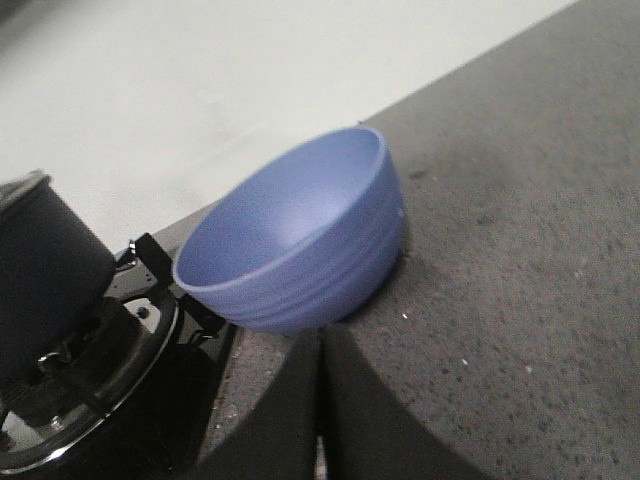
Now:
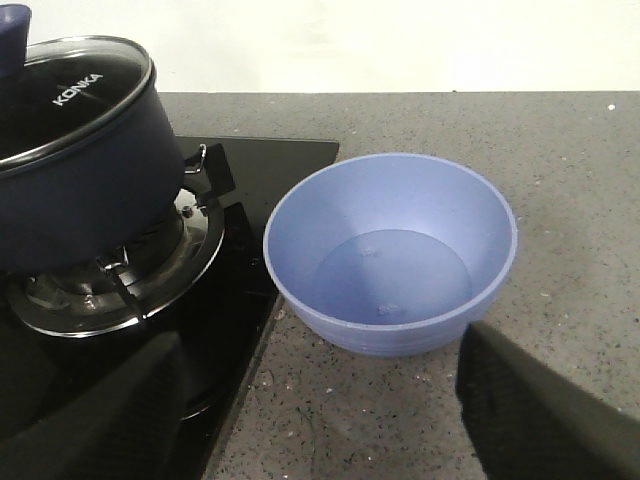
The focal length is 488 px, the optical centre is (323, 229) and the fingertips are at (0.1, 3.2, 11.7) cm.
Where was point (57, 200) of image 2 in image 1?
out of view
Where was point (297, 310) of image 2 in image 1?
[211, 302]
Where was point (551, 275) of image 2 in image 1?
[475, 192]
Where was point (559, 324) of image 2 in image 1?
[494, 223]
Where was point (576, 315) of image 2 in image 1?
[508, 209]
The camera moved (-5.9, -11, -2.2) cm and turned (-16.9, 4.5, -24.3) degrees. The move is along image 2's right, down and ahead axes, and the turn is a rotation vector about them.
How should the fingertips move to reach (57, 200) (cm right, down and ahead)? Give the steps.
Match in image 1: out of view, so can't triangulate
Depth by eye ≈ 28.2 cm
Right of the camera ≈ -15.2 cm
Down from the camera ≈ -1.7 cm
From the fingertips = (right, down, depth) - fingertips = (-15.2, -1.7, 28.2) - (0.1, 3.2, 11.7) = (-15.3, -4.9, 16.5) cm
Would closing now pinch that exact spot? no
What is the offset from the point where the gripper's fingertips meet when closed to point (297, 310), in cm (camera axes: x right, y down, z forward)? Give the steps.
Match in image 1: (211, 302)
Lens distortion: small
Corrected for the turn = (211, 302) rotated by (16.9, -4.5, 24.3) degrees = (179, 98)
Disparity in y = 98 - 310 = -212 px
Pixels from centre = 98 - 229 = -131 px
Depth = (focal length * move down - pixels from centre * move ahead) / disparity = (488 * (-11) - (-131) * (-2.2)) / (-212) = (-5368 - 288.2) / (-212) = -5656.2 / (-212) = 26.7 cm
Right of the camera = (x - centre x) * depth / focal length = (297 - 323) * 26.7 / 488 = -1.4 cm
Down from the camera = (y - centre y) * depth / focal length = (310 - 229) * 26.7 / 488 = 4.4 cm
From the fingertips = (right, down, depth) - fingertips = (-1.4, 4.4, 26.7) - (0.1, 3.2, 11.7) = (-1.5, 1.2, 15.0) cm
Would closing now pinch that exact spot? no
